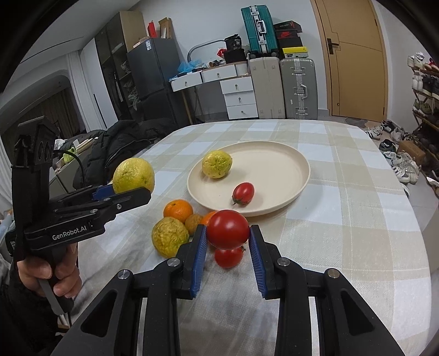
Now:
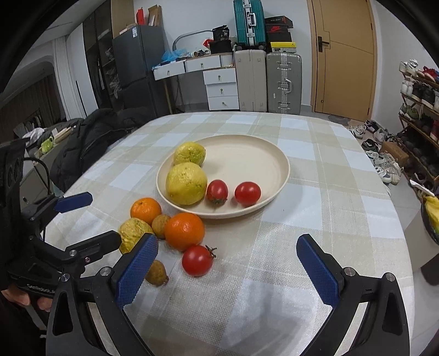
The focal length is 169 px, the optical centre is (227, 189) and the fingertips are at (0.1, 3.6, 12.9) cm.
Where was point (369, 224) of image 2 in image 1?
[385, 218]
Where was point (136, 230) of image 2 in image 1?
[172, 226]
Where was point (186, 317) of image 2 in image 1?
[216, 307]
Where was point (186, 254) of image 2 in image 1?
[220, 247]
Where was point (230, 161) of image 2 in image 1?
[255, 166]
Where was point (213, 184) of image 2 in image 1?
[240, 187]
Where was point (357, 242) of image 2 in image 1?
[375, 235]
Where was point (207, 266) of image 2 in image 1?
[238, 258]
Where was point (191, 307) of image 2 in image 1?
[222, 297]
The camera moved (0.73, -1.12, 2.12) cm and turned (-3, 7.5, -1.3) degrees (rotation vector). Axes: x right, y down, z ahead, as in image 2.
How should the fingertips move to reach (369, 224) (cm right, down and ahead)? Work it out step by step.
Match in image 1: (385, 218)
Lens distortion: too large to triangulate
Depth ≈ 17.7 cm
Right of the camera ≈ 20.7 cm
Down from the camera ≈ 5.2 cm
From the fingertips = (right, down, depth) − fingertips = (20.7, 5.2, 17.7) − (0.1, 3.6, 12.9) = (20.6, 1.6, 4.8) cm
Would the fingertips close on that exact spot? no
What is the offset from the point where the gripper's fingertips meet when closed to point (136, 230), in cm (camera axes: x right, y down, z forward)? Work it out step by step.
Match in image 1: (172, 226)
Lens distortion: too large to triangulate
Depth ≈ 14.2 cm
Right of the camera ≈ -8.7 cm
Down from the camera ≈ 3.9 cm
From the fingertips = (right, down, depth) − fingertips = (-8.7, 3.9, 14.2) − (0.1, 3.6, 12.9) = (-8.8, 0.3, 1.3) cm
Would the fingertips close on that exact spot? no
